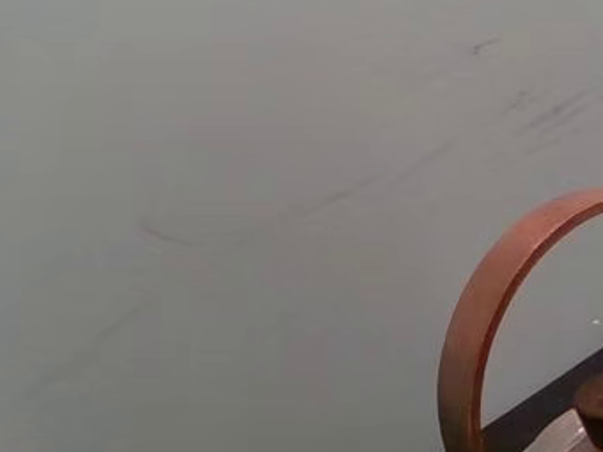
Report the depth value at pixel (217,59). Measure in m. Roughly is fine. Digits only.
0.38
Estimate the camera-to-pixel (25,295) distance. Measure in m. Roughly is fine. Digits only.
0.39
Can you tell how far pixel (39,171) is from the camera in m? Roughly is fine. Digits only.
0.38
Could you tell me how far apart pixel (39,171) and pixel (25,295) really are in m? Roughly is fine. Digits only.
0.07
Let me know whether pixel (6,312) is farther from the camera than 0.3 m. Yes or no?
Yes.
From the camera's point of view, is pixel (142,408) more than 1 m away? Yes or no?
No.
